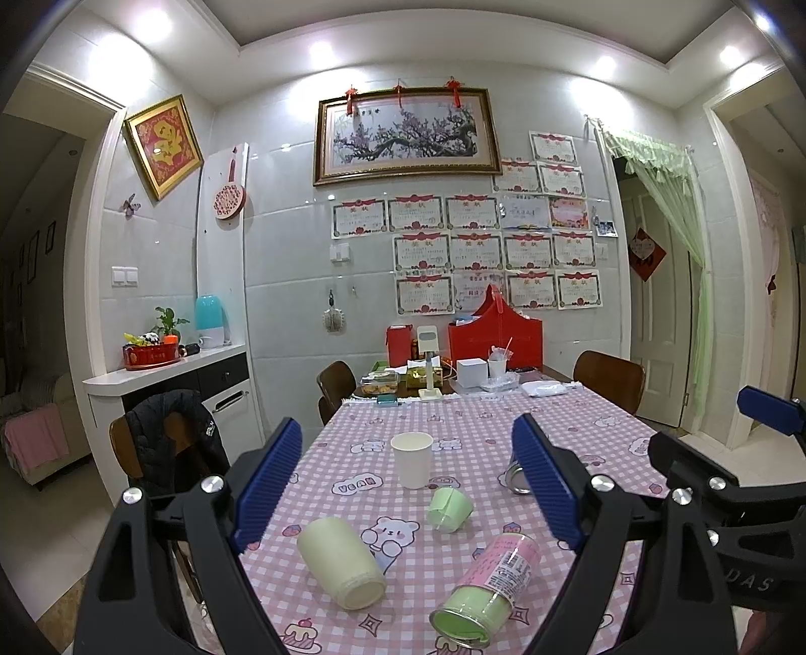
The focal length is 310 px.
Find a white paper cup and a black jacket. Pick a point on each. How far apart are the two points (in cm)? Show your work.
White paper cup: pixel (409, 446), depth ≈ 51.1 cm
Black jacket: pixel (169, 471), depth ≈ 69.4 cm
Offset across the image ≈ 78.2 cm
Depth offset = 69.4 − 51.1 = 18.3 cm
Straight-line distance = √(offset across the image² + depth offset²) = √(78.2² + 18.3²) = 80.3 cm
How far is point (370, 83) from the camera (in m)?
1.35
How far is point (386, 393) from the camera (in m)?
1.09
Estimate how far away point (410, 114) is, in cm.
135.6
